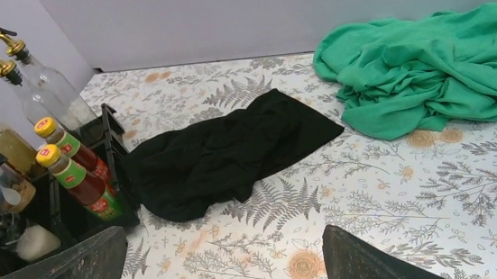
Is less or more of the green cloth at [411, 75] found on the photo's left half than on its right half? Return JSON.

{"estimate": "less"}

From the middle of the image, which direction, left or right, should a sideways sweep go so that it reaches the border having never met the green cloth at [411, 75]? Return JSON.

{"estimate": "left"}

Does the bottle at [83, 184] need a bigger clear spot on the shelf than the black cloth at [197, 166] before the robot sets it down? Return JSON.

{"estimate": "no"}

